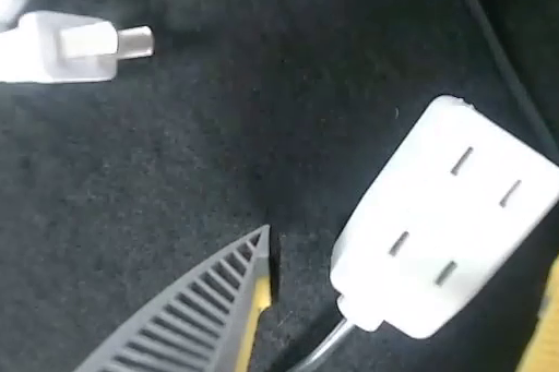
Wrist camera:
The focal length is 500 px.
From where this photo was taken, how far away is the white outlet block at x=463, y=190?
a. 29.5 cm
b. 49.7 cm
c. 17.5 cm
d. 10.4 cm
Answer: d
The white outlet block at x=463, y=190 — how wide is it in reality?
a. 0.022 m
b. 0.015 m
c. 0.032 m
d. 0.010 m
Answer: c
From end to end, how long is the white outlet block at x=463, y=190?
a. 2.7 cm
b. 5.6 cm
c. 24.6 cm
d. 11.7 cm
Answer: b
